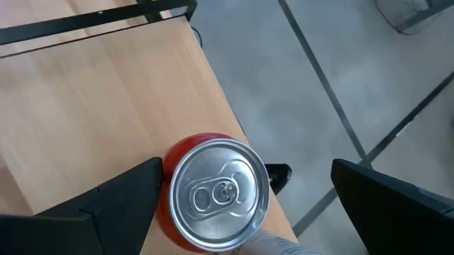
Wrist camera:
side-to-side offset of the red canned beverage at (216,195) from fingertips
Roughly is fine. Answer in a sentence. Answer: The arm's lateral step to align the jaws with the red canned beverage at (216,195) is 2 centimeters to the left.
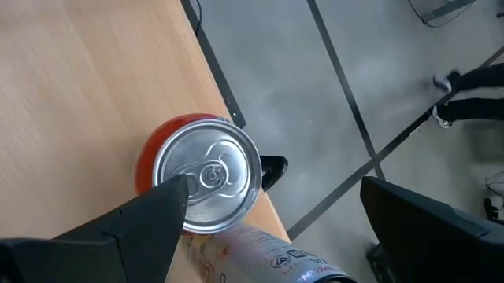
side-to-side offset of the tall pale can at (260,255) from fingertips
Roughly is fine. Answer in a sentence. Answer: The arm's lateral step to align the jaws with the tall pale can at (260,255) is 1 centimeter to the left.
